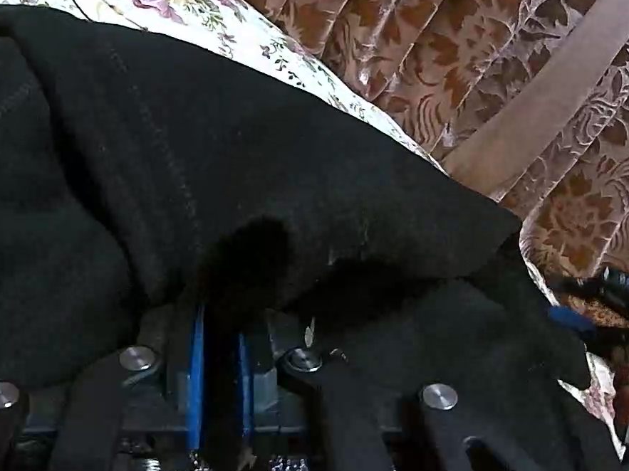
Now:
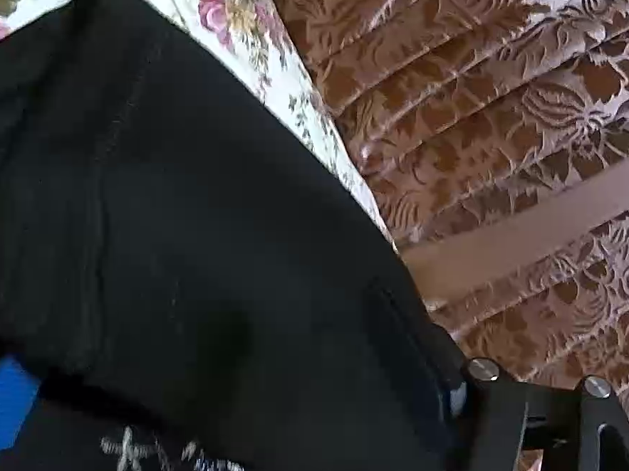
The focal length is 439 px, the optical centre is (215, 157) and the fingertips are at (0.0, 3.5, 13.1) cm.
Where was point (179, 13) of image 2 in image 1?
[105, 1]
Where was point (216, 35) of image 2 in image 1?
[155, 10]
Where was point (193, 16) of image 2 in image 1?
[123, 0]
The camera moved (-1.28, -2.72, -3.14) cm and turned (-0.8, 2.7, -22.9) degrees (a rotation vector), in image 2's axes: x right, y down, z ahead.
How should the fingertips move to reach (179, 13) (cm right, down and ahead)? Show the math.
In image 1: (105, 1)
Lens distortion: too large to triangulate
Depth by eye ≈ 29.3 cm
Right of the camera ≈ -2.5 cm
Down from the camera ≈ -10.1 cm
Offset = (right, down, depth) - fingertips = (-2.5, -10.1, 29.3) - (0.0, 3.5, 13.1) = (-2.5, -13.6, 16.2) cm
Between the fingers? no
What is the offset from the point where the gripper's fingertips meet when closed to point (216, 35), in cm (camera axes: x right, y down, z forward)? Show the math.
In image 1: (155, 10)
Lens distortion: too large to triangulate
Depth by eye ≈ 33.6 cm
Right of the camera ≈ 0.1 cm
Down from the camera ≈ -9.7 cm
Offset = (right, down, depth) - fingertips = (0.1, -9.7, 33.6) - (0.0, 3.5, 13.1) = (0.1, -13.2, 20.5) cm
Between the fingers? no
